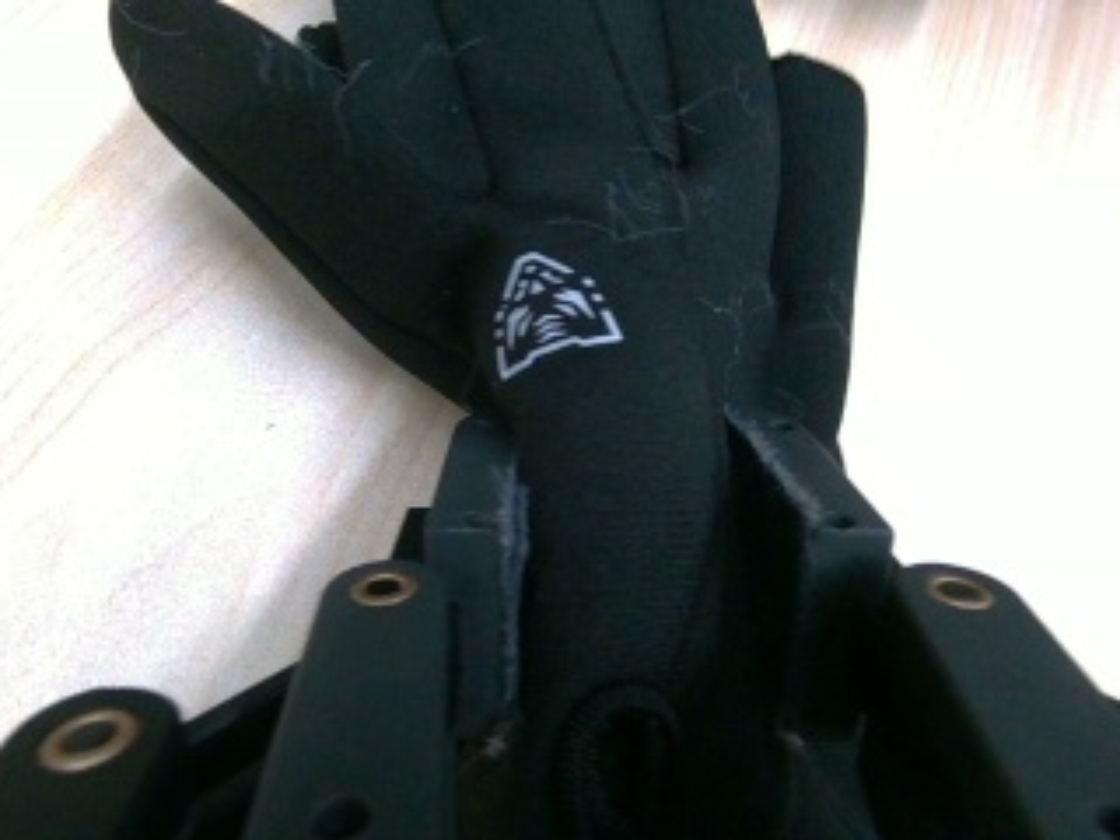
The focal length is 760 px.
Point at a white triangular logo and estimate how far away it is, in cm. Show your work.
Location: (551, 316)
Edge pixels: (491, 324), (598, 290)
Span in the image = sqrt((598 - 491)^2 + (324 - 290)^2) = 112 px
True span ≈ 1.3 cm
Distance = focal length * true span / span in the image = 760 * 1.3 / 112 = 8.8 cm
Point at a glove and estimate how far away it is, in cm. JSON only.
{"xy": [603, 316], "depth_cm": 8.7}
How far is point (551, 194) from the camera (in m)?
0.10
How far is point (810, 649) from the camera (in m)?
0.08
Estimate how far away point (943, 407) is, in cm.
13.9
